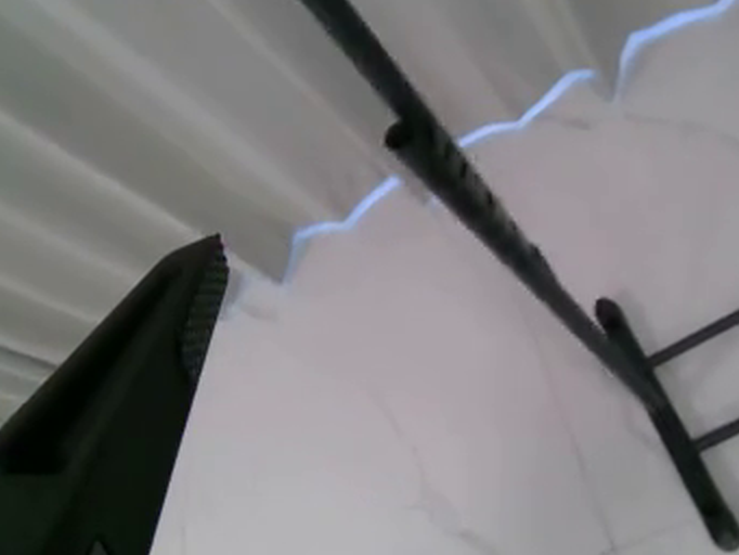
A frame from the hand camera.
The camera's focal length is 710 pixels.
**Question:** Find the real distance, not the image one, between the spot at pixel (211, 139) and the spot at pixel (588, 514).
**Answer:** about 2.9 feet

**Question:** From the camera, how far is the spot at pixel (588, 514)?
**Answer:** about 3.3 feet

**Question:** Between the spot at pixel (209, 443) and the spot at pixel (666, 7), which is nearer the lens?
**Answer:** the spot at pixel (666, 7)

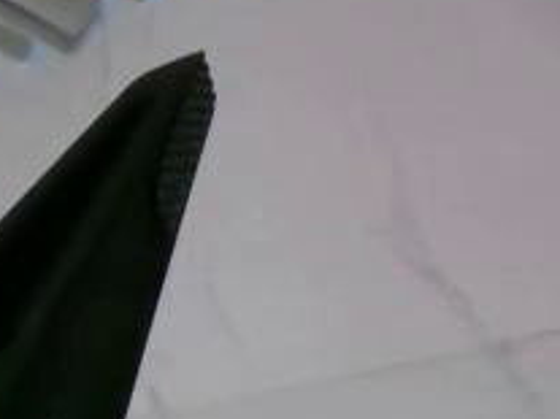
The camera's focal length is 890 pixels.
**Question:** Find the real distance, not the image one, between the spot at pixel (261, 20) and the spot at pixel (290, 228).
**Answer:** about 1.3 feet

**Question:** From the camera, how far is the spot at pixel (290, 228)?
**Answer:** about 4.0 feet

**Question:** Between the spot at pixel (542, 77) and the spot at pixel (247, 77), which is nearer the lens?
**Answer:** the spot at pixel (542, 77)

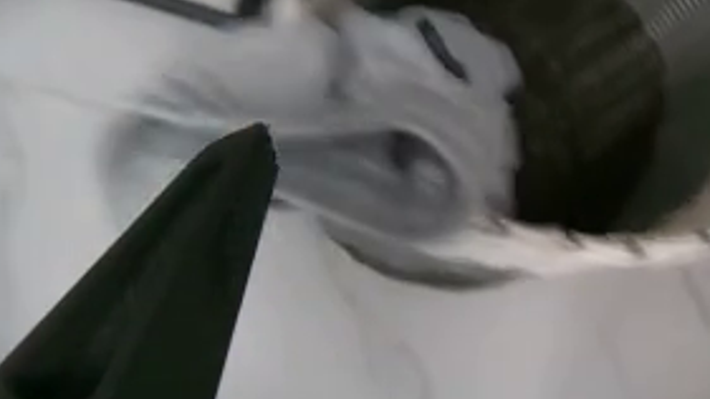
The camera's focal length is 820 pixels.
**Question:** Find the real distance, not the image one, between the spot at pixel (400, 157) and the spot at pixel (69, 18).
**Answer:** about 1.9 feet

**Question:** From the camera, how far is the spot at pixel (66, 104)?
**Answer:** about 2.7 feet

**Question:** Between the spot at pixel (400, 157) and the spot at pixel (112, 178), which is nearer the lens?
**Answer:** the spot at pixel (400, 157)

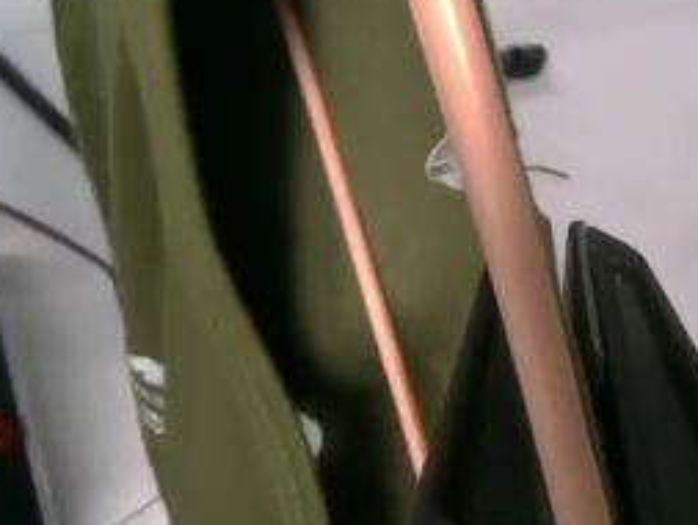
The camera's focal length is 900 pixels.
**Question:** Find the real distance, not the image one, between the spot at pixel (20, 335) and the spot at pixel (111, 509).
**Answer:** about 0.6 feet

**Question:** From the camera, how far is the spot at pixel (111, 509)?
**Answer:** about 2.6 feet

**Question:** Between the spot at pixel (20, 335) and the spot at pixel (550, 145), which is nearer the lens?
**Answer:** the spot at pixel (20, 335)

